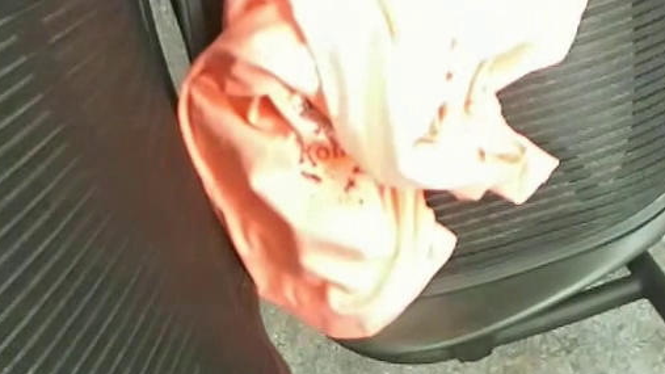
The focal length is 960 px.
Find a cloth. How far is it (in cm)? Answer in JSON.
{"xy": [403, 8], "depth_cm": 74.4}
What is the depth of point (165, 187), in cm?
66.3
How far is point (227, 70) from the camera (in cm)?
75.4
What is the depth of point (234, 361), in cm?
70.4
